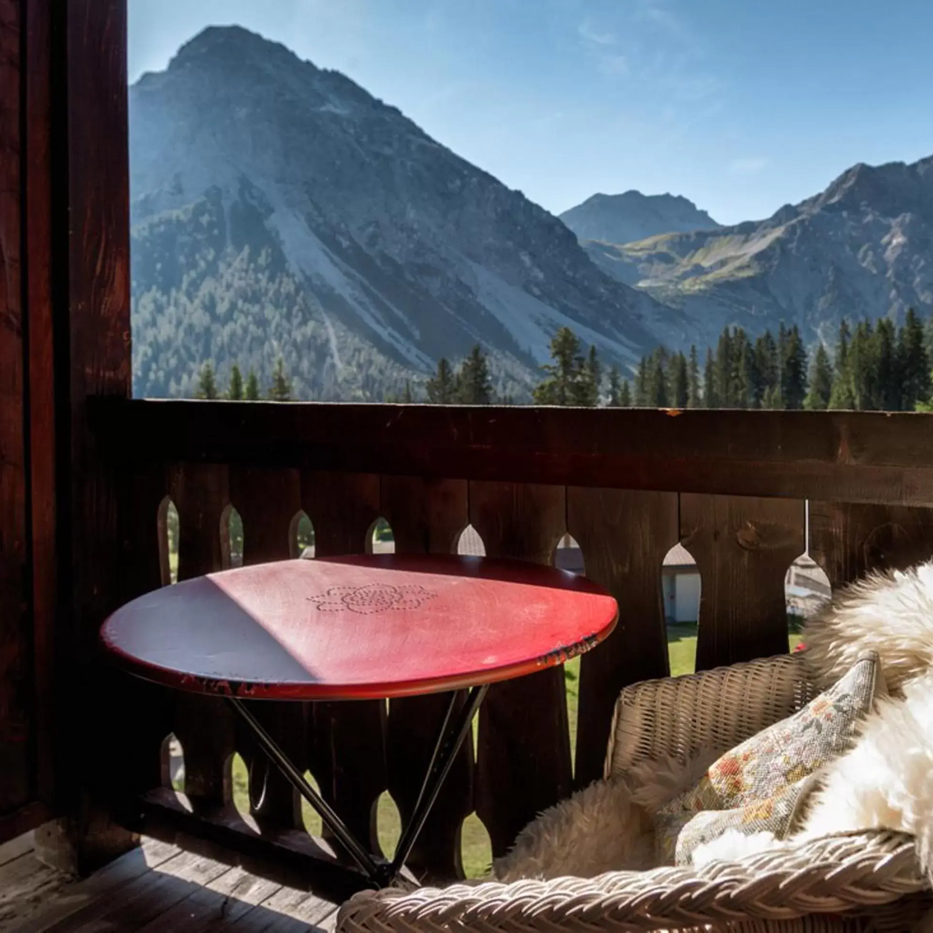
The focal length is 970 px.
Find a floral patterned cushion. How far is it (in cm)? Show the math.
Location: (770, 770)
Edges: (660, 859), (876, 683)
Apparent span = sqrt((876 - 660)**2 + (859 - 683)**2) = 279 px
Actual span ~ 35.6 cm
Depth = focal length * actual span / apparent span = 970 * 35.6 / 279 = 123.8 cm
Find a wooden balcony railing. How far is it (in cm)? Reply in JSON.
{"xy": [628, 535], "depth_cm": 177.9}
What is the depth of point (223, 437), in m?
2.09
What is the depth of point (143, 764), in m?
2.26
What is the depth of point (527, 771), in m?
1.86
